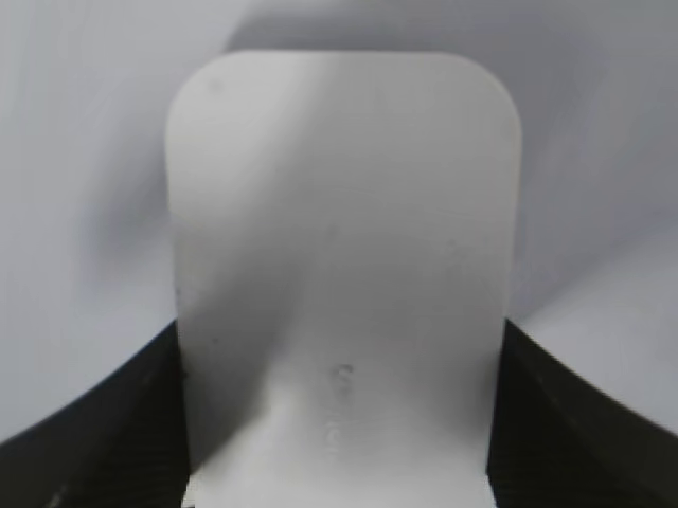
Operator: I need to know if the spot at (122, 169) is closer than 20 cm to the camera.
Robot: Yes.
Operator: If I'm looking through this camera, how far away is the spot at (123, 31)?
Robot: ~12.7 cm.
Operator: please estimate depth for the spot at (429, 134)
Robot: ~9.0 cm.
